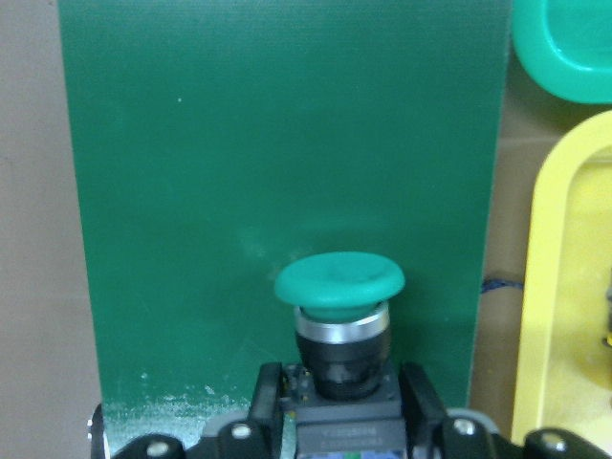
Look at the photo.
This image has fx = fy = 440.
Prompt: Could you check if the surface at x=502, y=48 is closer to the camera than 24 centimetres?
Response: Yes

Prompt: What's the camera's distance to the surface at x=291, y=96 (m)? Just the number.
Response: 0.149

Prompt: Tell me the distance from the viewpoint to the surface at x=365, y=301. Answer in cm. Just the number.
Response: 13.2

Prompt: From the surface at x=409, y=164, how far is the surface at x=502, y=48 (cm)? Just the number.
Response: 4.7

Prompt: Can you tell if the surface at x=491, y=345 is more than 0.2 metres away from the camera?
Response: Yes

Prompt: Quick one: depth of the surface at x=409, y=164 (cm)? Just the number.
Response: 15.3

